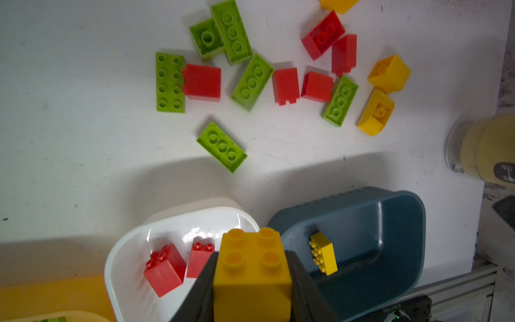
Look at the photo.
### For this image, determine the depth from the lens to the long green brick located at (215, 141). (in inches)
9.5 in

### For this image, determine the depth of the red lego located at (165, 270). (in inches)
8.7 in

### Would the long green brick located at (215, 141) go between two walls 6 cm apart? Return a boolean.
true

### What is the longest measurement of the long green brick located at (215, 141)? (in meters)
0.063 m

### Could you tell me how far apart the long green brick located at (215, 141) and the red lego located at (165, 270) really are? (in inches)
6.3 in

